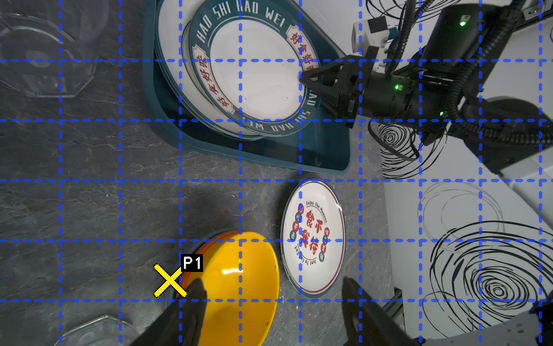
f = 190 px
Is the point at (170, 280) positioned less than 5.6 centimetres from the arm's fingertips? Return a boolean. false
